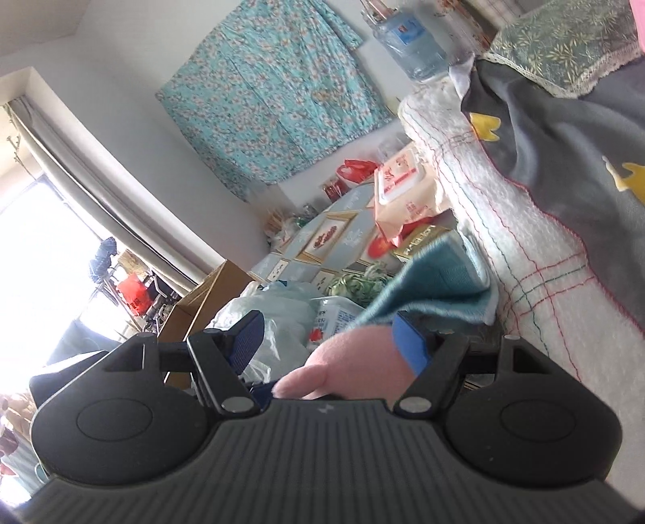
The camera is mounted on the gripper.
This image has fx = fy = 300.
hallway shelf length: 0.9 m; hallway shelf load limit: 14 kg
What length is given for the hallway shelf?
The hallway shelf's length is given as 0.9 m.
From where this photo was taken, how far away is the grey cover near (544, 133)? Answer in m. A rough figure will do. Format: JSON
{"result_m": 0.22}
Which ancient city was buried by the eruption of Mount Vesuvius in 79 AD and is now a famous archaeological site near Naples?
Pompeii
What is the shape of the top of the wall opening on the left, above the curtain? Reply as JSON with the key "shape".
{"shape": "curved"}
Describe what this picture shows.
A black two-fingered gripper is near a pink plush-looking object in a cluttered room with a bed, a covered table, a hanging floral cloth and a bright window.
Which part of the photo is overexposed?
The bright window area on the left is overexposed.
